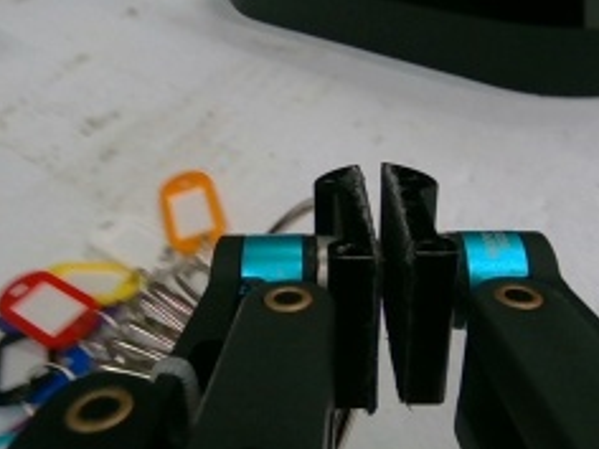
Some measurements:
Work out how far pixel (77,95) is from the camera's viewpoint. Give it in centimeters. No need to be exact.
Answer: Its depth is about 31 cm.
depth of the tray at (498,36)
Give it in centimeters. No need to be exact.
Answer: Depth: 21 cm.
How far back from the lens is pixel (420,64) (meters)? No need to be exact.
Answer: Around 0.24 m.
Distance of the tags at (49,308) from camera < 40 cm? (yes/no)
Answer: Yes.
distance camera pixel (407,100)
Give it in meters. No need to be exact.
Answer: It's about 0.23 m away.
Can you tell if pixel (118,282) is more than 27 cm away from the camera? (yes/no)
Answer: No.
